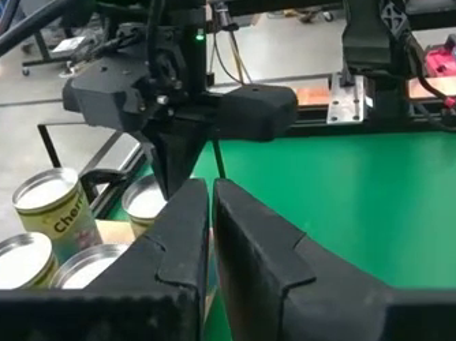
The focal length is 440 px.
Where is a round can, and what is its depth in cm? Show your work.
Location: (145, 202)
Endpoints: (127, 213), (162, 195)
Apparent size = √((162 - 127)² + (213 - 195)²) = 39 px
Real size ≈ 3.3 cm
Depth = focal length × real size / apparent size = 440 × 3.3 / 39 = 37.2 cm
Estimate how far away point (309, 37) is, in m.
3.501
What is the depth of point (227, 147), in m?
0.692
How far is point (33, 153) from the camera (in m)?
2.862
